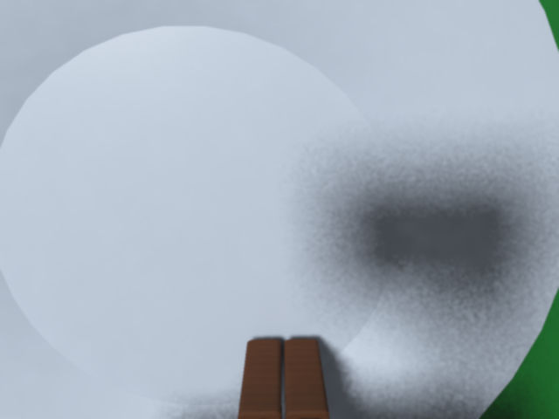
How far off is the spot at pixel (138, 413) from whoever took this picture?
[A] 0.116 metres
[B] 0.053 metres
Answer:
[A]
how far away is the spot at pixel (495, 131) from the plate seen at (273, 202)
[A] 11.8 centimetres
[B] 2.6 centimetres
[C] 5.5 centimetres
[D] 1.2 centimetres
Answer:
[C]
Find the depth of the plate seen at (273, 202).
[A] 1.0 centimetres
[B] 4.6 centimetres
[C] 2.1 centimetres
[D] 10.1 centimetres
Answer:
[D]
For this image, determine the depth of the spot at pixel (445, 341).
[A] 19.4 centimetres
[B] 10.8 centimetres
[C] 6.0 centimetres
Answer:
[B]
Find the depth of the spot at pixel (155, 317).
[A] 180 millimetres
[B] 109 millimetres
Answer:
[B]
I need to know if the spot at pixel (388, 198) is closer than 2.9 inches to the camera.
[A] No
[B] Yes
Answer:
[A]
